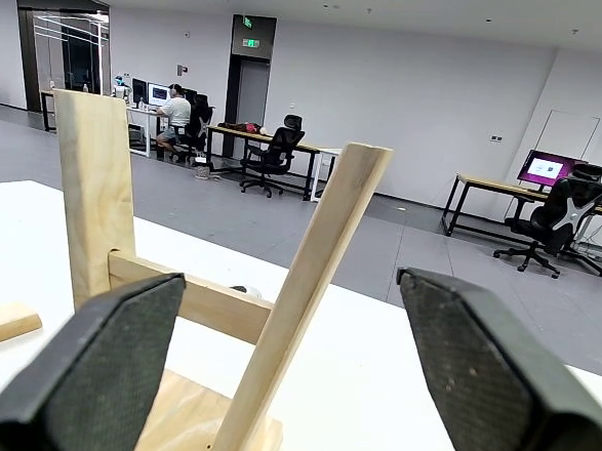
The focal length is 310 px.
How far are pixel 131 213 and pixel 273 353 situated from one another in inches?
4.91

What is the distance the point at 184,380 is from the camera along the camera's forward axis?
24.5cm

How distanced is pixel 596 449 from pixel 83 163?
0.216 metres

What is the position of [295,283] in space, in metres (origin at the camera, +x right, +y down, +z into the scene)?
(-0.002, 0.027, 0.142)

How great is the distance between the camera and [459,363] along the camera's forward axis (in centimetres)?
6.5

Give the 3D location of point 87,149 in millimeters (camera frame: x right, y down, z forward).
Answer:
(-116, -41, 172)

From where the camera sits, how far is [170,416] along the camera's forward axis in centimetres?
21.3

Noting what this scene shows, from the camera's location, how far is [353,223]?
13.2 cm

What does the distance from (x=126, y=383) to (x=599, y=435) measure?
0.084m

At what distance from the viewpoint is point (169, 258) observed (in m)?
0.470

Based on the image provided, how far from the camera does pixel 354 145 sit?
0.422 feet

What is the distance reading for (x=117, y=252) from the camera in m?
0.188

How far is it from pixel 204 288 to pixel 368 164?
11.6 centimetres

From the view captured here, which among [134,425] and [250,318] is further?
[250,318]

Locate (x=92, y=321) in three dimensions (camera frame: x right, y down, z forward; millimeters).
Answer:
(-42, 19, 61)

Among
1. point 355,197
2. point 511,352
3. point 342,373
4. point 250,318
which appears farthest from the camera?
point 342,373

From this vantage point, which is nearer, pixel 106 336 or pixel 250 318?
pixel 106 336

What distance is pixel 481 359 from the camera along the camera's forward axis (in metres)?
0.059

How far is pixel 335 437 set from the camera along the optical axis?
23.5 centimetres

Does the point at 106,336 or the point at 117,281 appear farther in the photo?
the point at 117,281

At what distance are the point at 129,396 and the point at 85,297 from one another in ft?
0.478

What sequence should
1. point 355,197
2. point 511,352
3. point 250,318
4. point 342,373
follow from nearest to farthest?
point 511,352 < point 355,197 < point 250,318 < point 342,373

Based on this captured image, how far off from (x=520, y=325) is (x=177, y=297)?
0.086m
